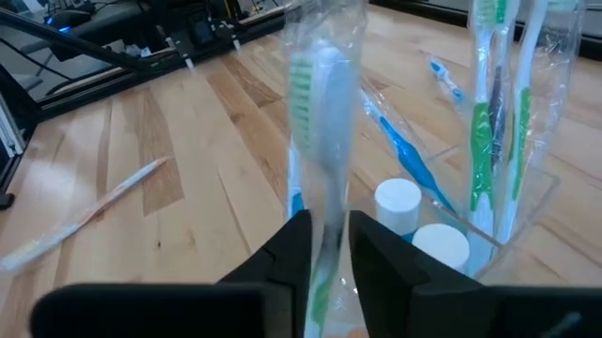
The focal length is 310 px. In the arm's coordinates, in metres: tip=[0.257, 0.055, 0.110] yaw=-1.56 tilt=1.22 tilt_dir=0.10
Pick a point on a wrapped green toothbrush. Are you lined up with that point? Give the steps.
Wrapped green toothbrush: pixel (323, 89)
Spot straight below the gripper: (330, 221)
Offset right in the picture ≈ 0.006 m, after correcting for the viewing angle (in raw pixels, the point is left of the landing spot)
Offset up in the picture ≈ 0.010 m
Picture right, in the arm's axes = (cos(yaw), sin(yaw)) = (cos(-1.56), sin(-1.56)) = (0.011, -1.000)
Picture up, in the arm's axes = (-sin(yaw), cos(yaw)) = (1.000, 0.011)
Move = offset right × picture right + offset up × picture up = 0.006 × (0.011, -1.000) + 0.010 × (1.000, 0.011) = (0.010, -0.006) m
Goal = tip + move = (0.257, 0.055) + (0.010, -0.006) = (0.267, 0.049) m
Distance to move = √(0.010² + (-0.006)²) = 0.012 m
Lined up (within 0.02 m)? 0.012 < 0.02, so yes
